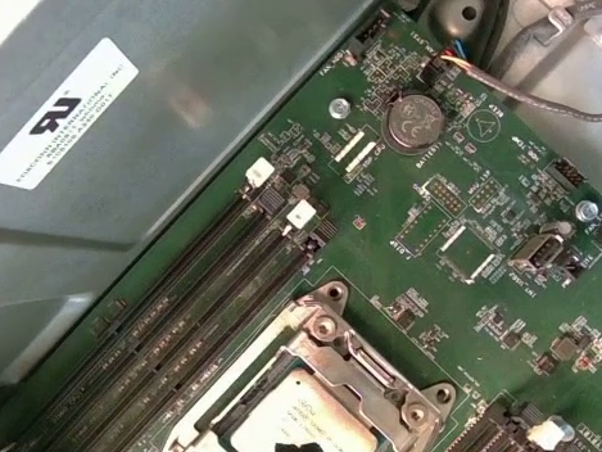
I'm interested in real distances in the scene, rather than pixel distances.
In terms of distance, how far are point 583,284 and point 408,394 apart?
0.079 meters

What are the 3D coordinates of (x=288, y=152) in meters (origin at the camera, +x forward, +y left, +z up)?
(0.195, 0.005, 0.028)

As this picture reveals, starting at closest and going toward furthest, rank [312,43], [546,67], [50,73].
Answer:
[50,73] < [312,43] < [546,67]

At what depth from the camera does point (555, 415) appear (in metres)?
0.191

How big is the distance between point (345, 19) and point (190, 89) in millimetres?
92

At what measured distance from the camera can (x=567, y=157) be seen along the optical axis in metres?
0.213

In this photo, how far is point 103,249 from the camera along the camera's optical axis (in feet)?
0.506

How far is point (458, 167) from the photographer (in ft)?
0.646

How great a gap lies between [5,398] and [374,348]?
143mm

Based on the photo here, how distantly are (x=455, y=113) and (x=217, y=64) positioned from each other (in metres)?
0.109

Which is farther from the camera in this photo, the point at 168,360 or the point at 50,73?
the point at 168,360

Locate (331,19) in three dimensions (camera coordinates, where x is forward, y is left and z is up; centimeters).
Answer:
(17.6, -1.0, 6.9)

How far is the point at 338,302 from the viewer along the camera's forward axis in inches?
7.45

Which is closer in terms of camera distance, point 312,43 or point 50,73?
point 50,73

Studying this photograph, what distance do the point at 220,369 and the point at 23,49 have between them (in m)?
0.144

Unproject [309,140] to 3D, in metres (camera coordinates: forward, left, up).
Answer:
(0.196, -0.003, 0.032)

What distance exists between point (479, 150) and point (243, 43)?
10.9 centimetres

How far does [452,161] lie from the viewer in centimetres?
19.7

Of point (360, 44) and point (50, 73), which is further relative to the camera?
point (360, 44)

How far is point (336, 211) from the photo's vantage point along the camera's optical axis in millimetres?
194

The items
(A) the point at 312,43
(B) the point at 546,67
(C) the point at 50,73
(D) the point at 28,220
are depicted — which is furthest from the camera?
(B) the point at 546,67

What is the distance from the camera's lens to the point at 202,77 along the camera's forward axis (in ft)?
0.396

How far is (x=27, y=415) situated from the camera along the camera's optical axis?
0.183m
